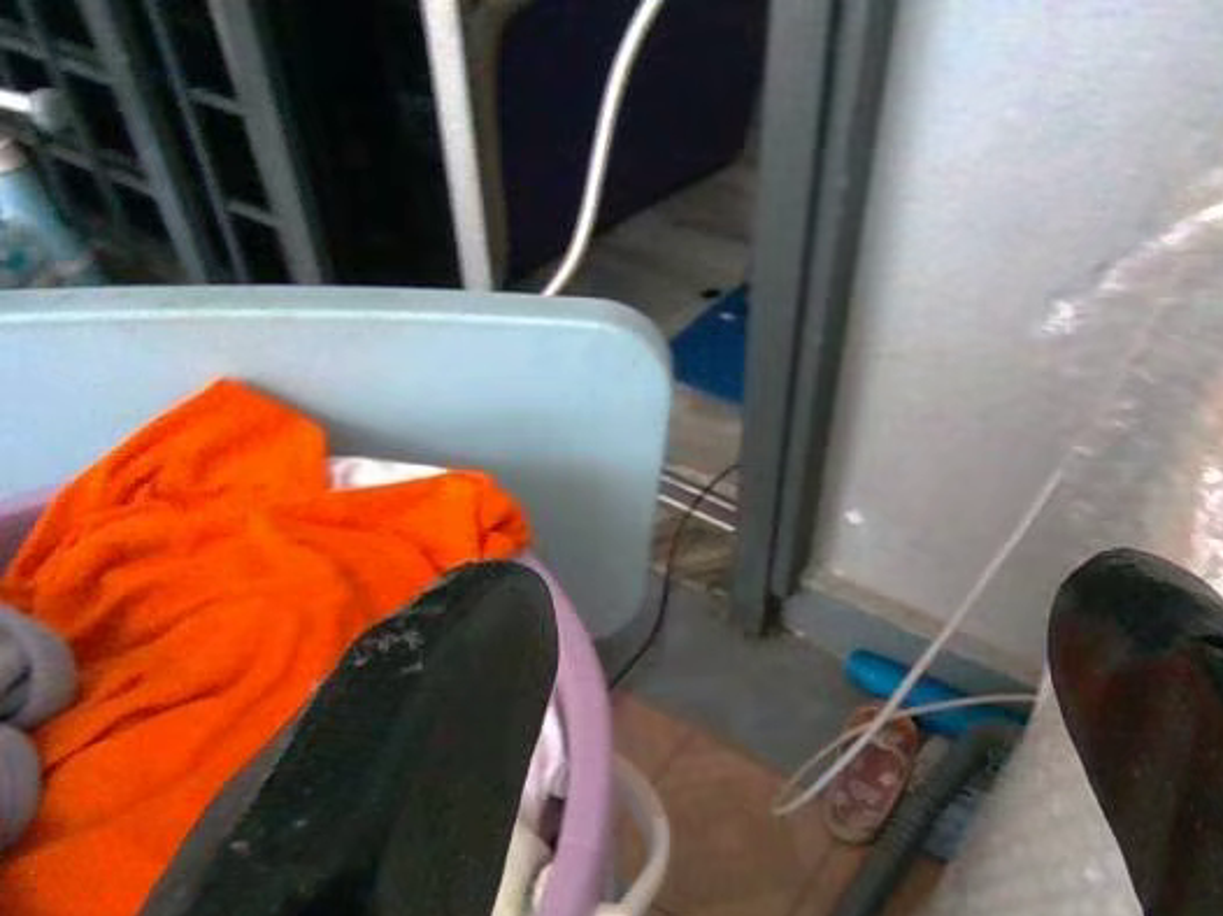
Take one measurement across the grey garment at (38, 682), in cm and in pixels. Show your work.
Real size ~ 2.9 cm
Edge pixels: (38, 624), (38, 724)
Apparent size = 724 - 624 = 100 px
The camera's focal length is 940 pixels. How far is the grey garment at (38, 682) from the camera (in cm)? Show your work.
Depth = focal length * real size / apparent size = 940 * 2.9 / 100 = 27.3 cm
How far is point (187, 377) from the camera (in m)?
0.350
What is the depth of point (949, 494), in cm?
87.4
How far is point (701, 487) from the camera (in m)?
1.202
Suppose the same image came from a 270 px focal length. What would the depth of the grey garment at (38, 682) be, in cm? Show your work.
Depth = focal length * real size / apparent size = 270 * 2.9 / 100 = 7.8 cm
